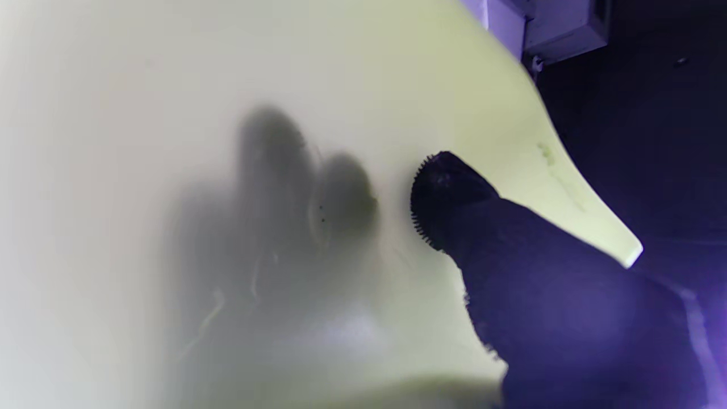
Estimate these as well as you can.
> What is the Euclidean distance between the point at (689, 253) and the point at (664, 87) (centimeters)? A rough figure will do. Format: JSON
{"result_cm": 94}
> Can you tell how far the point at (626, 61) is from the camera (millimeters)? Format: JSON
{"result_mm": 1892}
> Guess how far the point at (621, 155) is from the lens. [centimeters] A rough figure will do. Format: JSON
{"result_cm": 190}
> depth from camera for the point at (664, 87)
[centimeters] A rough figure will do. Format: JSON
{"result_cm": 174}
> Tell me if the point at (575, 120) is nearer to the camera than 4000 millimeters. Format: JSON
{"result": true}
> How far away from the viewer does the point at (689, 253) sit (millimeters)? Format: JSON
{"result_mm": 1580}
